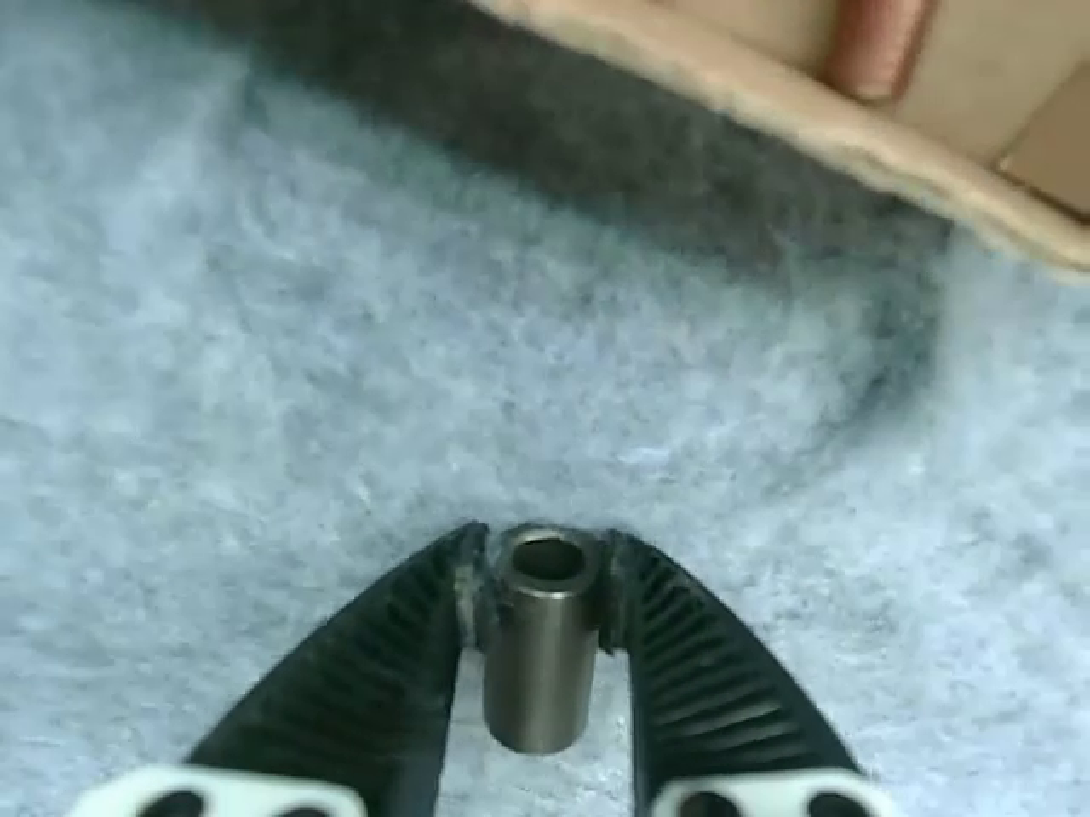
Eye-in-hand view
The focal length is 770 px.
Determine the physical width of the dark metal sleeve at (542, 645). Reply in plain English. Answer: Approximately 16mm.
Report the depth value at the dark metal sleeve at (542, 645). Reply in plain English. Answer: 112mm.
